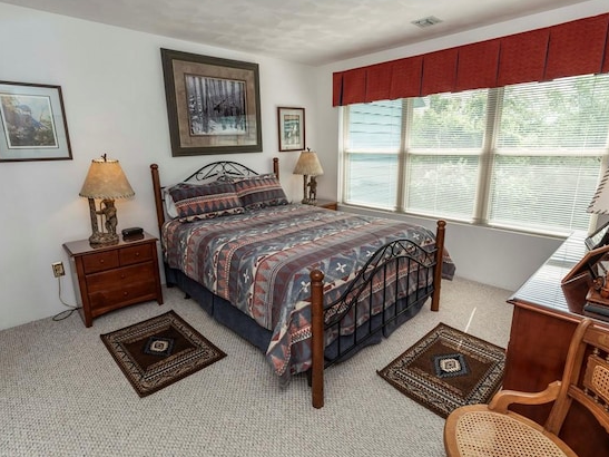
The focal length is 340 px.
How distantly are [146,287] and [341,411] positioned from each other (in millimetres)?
1993

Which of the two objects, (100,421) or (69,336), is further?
(69,336)

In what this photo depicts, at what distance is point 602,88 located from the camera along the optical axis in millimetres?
2604

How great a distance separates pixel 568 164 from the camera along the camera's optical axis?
2856 millimetres

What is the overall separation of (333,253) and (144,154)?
2167 millimetres

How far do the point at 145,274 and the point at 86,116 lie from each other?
1.42 meters

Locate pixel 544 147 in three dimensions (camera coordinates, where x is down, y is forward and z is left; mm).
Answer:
(-700, 2948, -2079)

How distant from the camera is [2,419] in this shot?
179cm

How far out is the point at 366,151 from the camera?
427cm

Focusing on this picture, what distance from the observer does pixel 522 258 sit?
3.13 meters

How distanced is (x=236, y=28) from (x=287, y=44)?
66 centimetres

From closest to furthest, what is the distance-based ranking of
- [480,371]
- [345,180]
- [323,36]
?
1. [480,371]
2. [323,36]
3. [345,180]

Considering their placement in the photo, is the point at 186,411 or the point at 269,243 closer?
the point at 186,411

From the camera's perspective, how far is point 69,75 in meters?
2.67

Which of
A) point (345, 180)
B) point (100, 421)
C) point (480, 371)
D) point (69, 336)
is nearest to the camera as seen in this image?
point (100, 421)

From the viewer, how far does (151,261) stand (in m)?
2.93

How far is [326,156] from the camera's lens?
4.67m

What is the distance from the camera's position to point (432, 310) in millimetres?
2916

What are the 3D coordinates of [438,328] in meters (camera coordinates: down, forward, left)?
(0.78, 2.66, -1.04)

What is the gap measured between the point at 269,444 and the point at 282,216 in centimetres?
198

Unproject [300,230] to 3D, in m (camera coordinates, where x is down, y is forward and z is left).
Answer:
(0.01, 2.78, 0.04)

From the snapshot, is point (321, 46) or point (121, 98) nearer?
point (121, 98)

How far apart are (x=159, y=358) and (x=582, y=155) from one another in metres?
3.60
